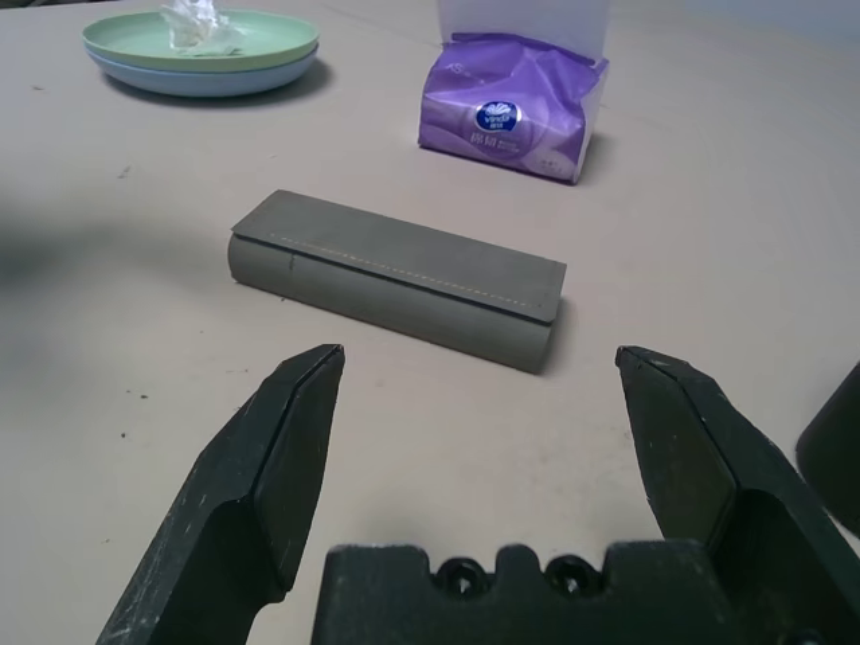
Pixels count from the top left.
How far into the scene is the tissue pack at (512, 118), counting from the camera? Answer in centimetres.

34.9 centimetres from the camera.

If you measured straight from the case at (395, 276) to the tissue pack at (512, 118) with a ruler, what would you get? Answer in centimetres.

Close to 18.0 centimetres.

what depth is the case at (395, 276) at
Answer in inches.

About 9.0 inches from the camera.

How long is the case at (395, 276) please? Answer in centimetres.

I make the case at (395, 276) about 14.8 centimetres.

